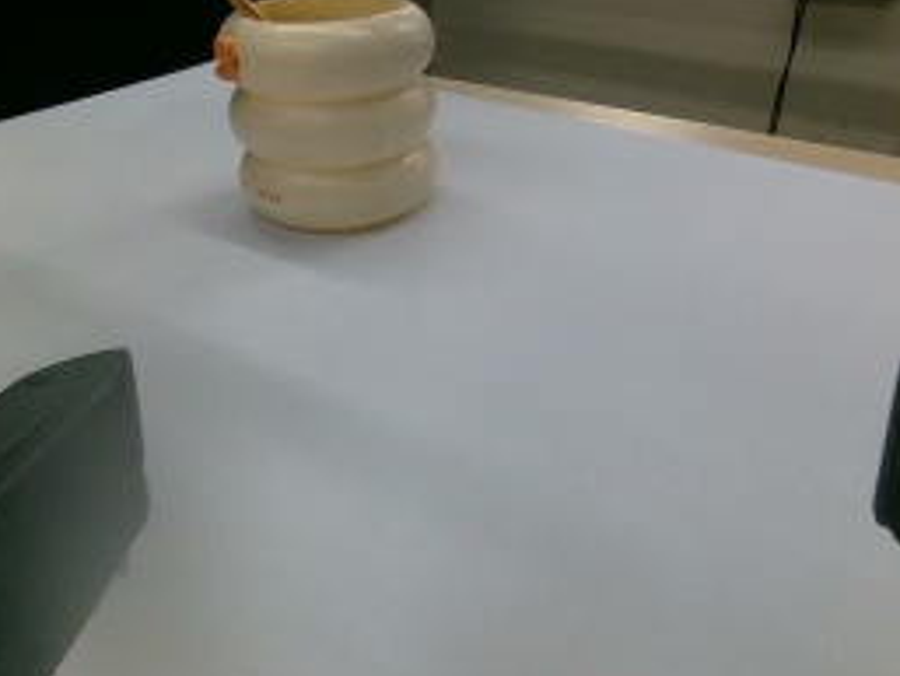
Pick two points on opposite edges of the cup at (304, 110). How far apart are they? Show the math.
Real size ~ 9.7 cm
Edges: (230, 113), (434, 107)
Size in the image = sqrt((434 - 230)**2 + (113 - 107)**2) = 204 px
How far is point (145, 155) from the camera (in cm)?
48.7
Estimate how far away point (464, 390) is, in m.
0.266
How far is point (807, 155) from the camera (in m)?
0.494
